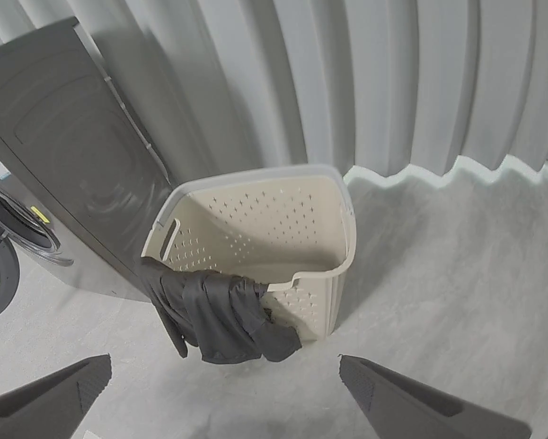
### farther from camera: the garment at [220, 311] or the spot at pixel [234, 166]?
The spot at pixel [234, 166] is farther.

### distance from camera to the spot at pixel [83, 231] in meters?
Roughly 0.474 m.

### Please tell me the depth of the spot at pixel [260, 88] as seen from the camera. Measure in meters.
It's roughly 0.715 m from the lens.

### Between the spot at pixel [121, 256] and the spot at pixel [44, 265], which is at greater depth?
The spot at pixel [44, 265] is the farther one.

